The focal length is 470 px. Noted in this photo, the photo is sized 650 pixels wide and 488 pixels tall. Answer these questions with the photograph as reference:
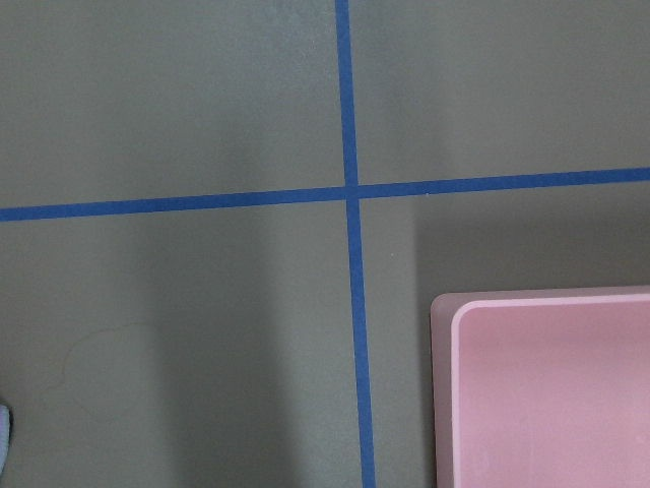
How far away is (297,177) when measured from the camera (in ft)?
1.161

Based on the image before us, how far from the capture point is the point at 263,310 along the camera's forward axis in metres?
0.357

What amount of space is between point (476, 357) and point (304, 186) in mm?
182

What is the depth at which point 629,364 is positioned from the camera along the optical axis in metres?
0.349

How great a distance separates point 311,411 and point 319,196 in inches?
6.42

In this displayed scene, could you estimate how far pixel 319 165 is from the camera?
1.160ft

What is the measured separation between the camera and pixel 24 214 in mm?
358

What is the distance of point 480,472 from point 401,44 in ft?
1.070

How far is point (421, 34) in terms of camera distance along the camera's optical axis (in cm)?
35.0

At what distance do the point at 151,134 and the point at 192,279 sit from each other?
0.113 m

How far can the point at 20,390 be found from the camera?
0.361 meters

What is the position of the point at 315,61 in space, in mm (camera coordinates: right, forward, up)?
(-8, 352, 136)

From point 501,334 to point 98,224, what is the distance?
31.5 centimetres

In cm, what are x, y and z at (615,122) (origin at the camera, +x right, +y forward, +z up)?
(21.6, 34.9, 8.9)

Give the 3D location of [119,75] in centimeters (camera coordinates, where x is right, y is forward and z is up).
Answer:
(-15.6, 35.4, 12.6)

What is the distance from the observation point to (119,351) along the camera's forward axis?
0.359 meters

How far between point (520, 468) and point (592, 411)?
0.069 m

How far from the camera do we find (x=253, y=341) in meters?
0.357
